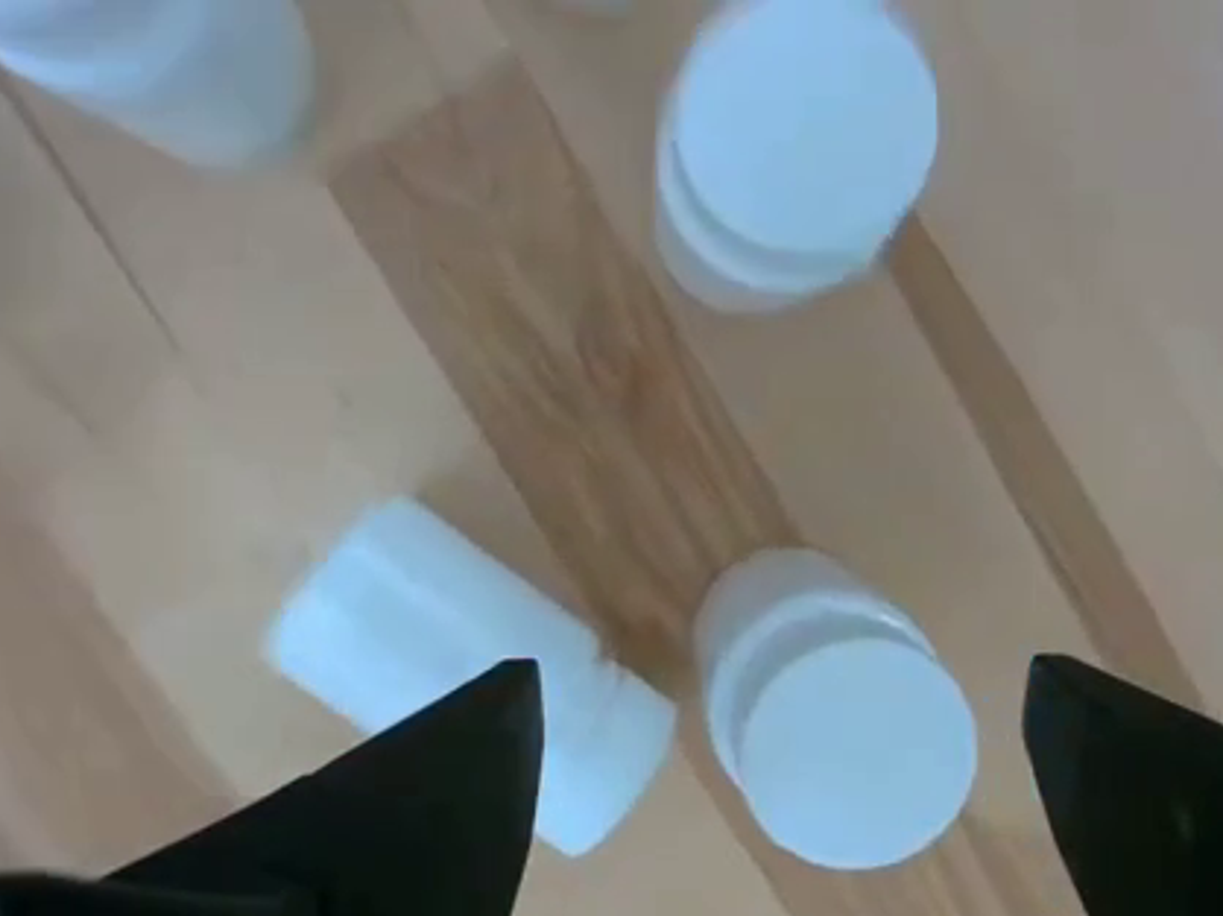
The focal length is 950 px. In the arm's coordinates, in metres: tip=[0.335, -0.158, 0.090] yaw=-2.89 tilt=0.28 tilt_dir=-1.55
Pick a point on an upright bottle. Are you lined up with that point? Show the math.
Upright bottle: pixel (844, 721)
Spot straight below the gripper: (760, 644)
Error right in the image ≈ 0.011 m
Error up in the image ≈ -0.010 m
Image right, in the arm's axes = (cos(yaw), sin(yaw)) = (cos(-2.89), sin(-2.89)) = (-0.969, -0.249)
Image up, in the arm's axes = (-sin(yaw), cos(yaw)) = (0.249, -0.969)
Move = error right · image right + error up · image up = 0.011 · (-0.969, -0.249) + (-0.010) · (0.249, -0.969) = (-0.013, 0.007) m
Goal = tip + move = (0.335, -0.158) + (-0.013, 0.007) = (0.322, -0.151) m
Length of the move = √((-0.013)² + 0.007²) = 0.015 m
Lined up (within 0.02 m)? 0.015 < 0.02, so yes
